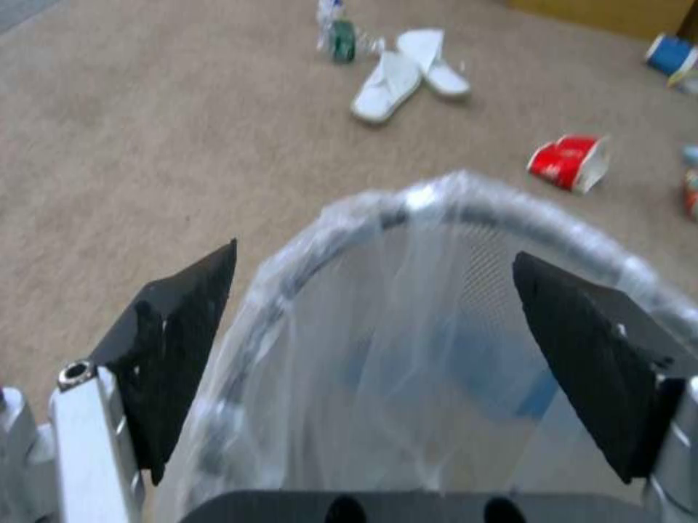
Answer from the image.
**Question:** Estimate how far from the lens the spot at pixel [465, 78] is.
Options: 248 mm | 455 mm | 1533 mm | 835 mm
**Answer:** 835 mm

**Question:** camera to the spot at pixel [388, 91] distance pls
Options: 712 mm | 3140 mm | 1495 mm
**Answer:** 712 mm

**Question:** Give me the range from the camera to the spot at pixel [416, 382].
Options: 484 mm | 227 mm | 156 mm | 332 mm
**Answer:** 227 mm

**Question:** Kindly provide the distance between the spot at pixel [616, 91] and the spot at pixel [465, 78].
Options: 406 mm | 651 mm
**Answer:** 406 mm

